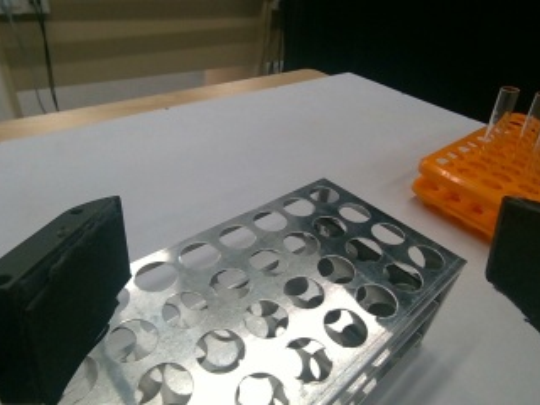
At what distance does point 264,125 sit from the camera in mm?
484

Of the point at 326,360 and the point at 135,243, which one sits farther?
the point at 135,243

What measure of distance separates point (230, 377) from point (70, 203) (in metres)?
0.251

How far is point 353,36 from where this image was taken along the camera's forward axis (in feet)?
4.732

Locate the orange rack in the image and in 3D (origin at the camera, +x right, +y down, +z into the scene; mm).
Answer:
[458,172], at (169, -27, 329)

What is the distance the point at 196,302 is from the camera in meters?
0.155

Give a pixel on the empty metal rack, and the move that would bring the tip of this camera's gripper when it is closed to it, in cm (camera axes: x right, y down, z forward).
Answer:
(291,286), offset (0.0, 3.2, 5.5)

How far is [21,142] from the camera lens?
38.8 centimetres

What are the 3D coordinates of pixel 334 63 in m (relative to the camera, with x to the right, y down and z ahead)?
(0.276, -0.592, 1.550)

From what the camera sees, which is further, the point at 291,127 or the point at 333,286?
the point at 291,127

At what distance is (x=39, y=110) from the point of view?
4.825 feet

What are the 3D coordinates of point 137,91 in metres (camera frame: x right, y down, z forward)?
(-0.788, -0.658, 2.157)

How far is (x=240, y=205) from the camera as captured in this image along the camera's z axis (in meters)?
0.337

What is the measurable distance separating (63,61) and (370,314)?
1629mm

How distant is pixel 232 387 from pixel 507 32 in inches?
47.55

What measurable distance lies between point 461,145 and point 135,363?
367mm

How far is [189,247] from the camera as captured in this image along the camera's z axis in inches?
7.11

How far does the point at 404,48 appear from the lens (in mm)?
1268

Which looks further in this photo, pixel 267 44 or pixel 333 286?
pixel 267 44
